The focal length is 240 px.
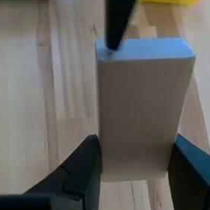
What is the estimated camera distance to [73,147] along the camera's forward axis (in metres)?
0.246

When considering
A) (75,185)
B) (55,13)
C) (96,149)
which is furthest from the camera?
(55,13)

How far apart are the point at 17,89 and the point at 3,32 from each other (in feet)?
0.212

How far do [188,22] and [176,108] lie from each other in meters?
0.280

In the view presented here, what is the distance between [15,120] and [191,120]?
7.86 inches

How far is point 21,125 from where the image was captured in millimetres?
237

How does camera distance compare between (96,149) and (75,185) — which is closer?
(75,185)

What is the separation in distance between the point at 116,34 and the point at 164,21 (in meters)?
0.271

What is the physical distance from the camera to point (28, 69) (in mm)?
252

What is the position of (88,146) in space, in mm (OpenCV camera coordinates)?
(-6, 16, 92)

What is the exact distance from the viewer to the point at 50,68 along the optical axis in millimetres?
259

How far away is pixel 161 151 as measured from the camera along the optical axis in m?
0.102

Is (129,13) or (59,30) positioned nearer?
(129,13)

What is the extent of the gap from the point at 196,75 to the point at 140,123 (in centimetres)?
24.6

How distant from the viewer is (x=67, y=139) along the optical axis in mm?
246

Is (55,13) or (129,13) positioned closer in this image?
(129,13)

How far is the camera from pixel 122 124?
3.64 inches

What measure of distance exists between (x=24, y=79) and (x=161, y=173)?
18.3cm

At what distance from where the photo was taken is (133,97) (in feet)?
0.278

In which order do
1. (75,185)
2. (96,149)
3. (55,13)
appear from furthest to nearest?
(55,13)
(96,149)
(75,185)

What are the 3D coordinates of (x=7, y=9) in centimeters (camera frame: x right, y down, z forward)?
(-10.6, -10.2, 26.1)

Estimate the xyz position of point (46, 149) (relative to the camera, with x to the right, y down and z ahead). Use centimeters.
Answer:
(-5.7, 4.4, 23.8)

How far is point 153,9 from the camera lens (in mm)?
317
